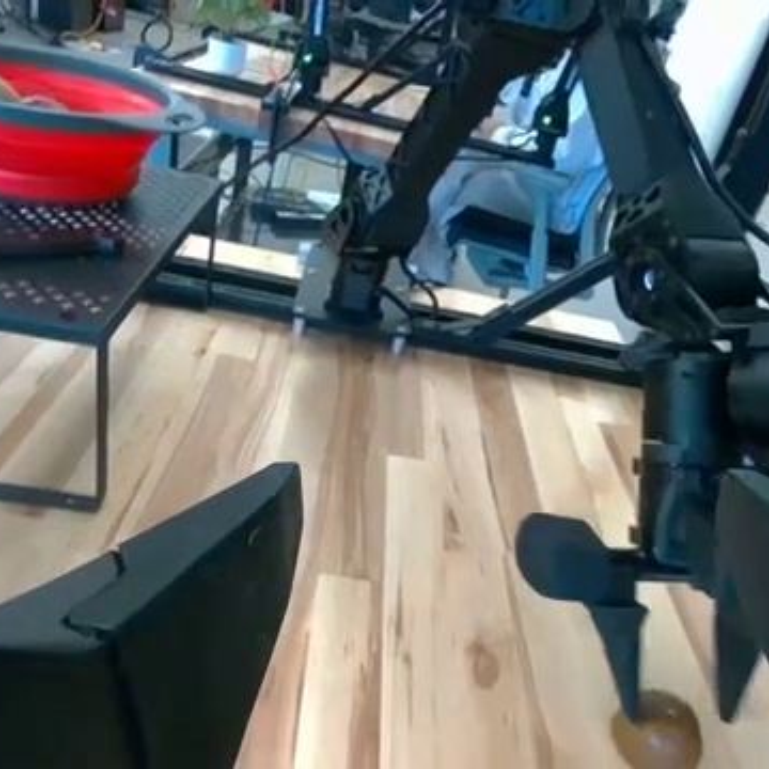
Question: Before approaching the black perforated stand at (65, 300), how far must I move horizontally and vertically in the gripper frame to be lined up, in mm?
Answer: 242 to the left / 34 down

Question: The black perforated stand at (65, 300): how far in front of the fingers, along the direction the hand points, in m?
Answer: 0.307

